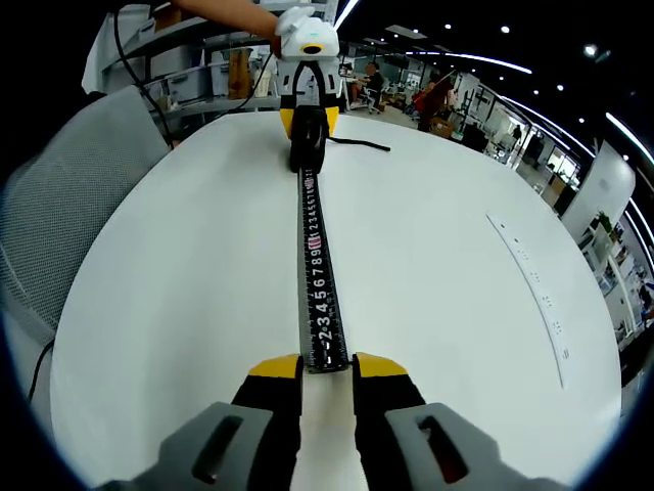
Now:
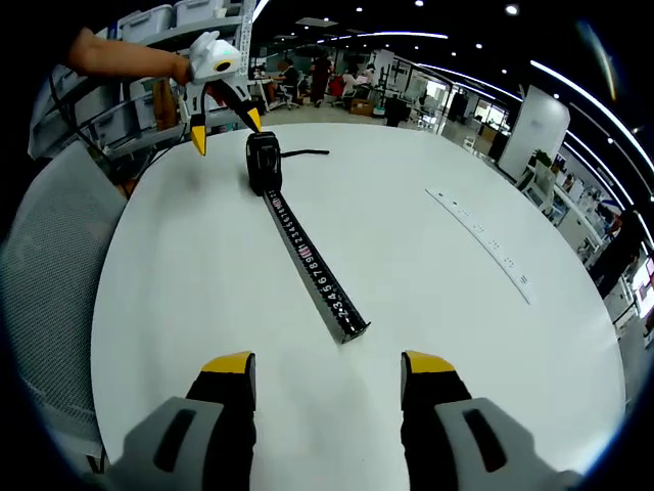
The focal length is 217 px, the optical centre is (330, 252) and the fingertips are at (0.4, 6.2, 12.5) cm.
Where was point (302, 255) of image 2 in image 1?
[310, 245]
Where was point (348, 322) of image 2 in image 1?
[327, 350]
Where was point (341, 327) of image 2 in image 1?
[313, 354]
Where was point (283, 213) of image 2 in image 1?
[310, 194]
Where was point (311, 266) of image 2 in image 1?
[313, 261]
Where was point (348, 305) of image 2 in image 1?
[337, 326]
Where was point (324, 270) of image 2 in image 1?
[326, 270]
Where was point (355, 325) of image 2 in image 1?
[334, 357]
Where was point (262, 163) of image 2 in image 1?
[303, 136]
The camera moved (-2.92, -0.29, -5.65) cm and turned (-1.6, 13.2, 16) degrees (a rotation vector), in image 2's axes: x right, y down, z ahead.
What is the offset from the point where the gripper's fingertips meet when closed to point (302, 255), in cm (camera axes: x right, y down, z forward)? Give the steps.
In image 1: (310, 245)
Lens distortion: small
Without the rotation = (310, 245) rotated by (1.6, -13.2, -16) degrees = (256, 252)
Shift in x = 256 - 302 = -46 px
Pixels from centre = 256 - 330 = -74 px
Depth = (focal length * move right - pixels from centre * move ahead) / shift = (217 * (-2.92) - (-74) * (-5.65)) / (-46) = (-633.64 - 418.1) / (-46) = -1051.74 / (-46) = 22.9 cm
Right of the camera = (x - centre x) * depth / focal length = (302 - 330) * 22.9 / 217 = -3.0 cm
Down from the camera = (y - centre y) * depth / focal length = (255 - 252) * 22.9 / 217 = 0.3 cm
From the fingertips = (right, down, depth) - fingertips = (-3.0, 0.3, 22.9) - (0.4, 6.2, 12.5) = (-3.4, -5.9, 10.4) cm
Would the fingertips close on that exact spot? no
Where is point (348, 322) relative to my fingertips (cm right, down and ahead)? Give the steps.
In image 1: (327, 350)
Lens distortion: small
Without the rotation = (327, 350) rotated by (1.6, -13.2, -16) degrees = (304, 348)
Shift in x = 304 - 348 = -44 px
Pixels from centre = 304 - 330 = -26 px
Depth = (focal length * move right - pixels from centre * move ahead) / shift = (217 * (-2.92) - (-26) * (-5.65)) / (-44) = (-633.64 - 146.9) / (-44) = -780.54 / (-44) = 17.7 cm
Right of the camera ≈ 1.6 cm
Down from the camera ≈ 6.0 cm
From the fingertips = (right, down, depth) - fingertips = (1.6, 6.0, 17.7) - (0.4, 6.2, 12.5) = (1.2, -0.2, 5.2) cm
Would the fingertips close on that exact spot? no
